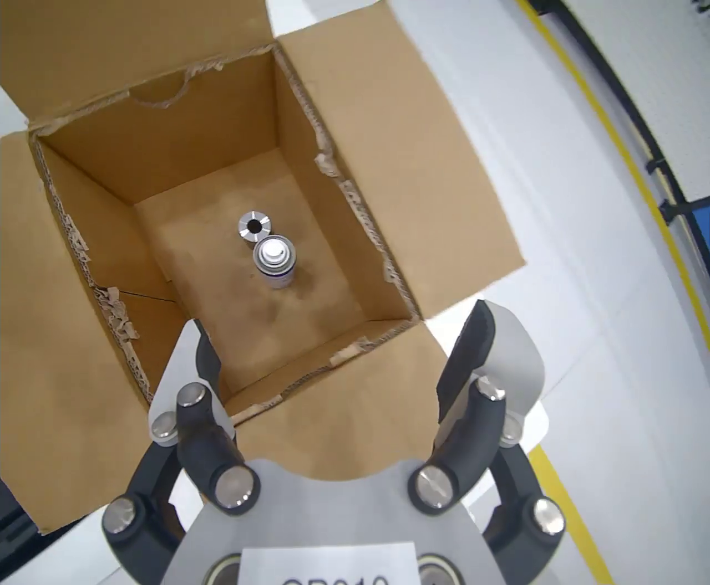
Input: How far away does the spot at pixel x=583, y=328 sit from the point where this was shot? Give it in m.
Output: roughly 1.298 metres
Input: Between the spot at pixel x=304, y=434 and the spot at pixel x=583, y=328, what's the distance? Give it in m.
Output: roughly 1.604 metres
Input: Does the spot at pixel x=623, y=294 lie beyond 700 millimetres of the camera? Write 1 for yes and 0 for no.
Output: 1
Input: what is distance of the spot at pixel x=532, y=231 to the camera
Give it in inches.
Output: roughly 50.0 inches
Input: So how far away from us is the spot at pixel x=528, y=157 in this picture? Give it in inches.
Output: roughly 51.4 inches
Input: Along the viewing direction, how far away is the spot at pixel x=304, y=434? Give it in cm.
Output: roughly 22.4 centimetres
